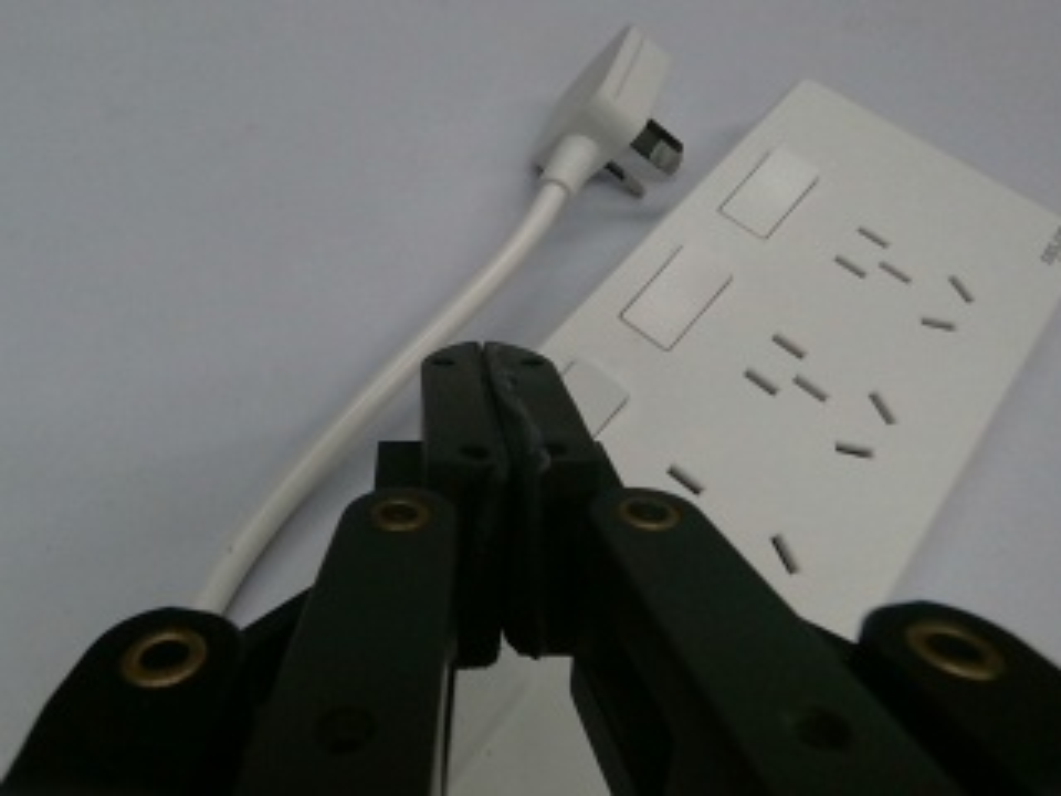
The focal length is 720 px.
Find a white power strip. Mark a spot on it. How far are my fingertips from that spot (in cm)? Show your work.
Where the fingertips would meet: at (492, 446), depth: about 11.4 cm
White power strip: at (794, 349), depth: about 16.4 cm
Forward = object depth - fingertip depth = 16.4 - 11.4 = 5.0 cm
Right of the fingertips: about 7.3 cm
Down from the fingertips: about -1.9 cm
Straight-line distance = sqrt(forward^2 + right^2 + down^2) = sqrt(5.0^2 + 7.3^2 + (-1.9)^2) = 9.0 cm
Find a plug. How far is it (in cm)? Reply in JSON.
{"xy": [598, 127], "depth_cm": 18.8}
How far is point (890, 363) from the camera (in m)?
0.164
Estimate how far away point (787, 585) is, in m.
0.140
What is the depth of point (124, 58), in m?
0.231
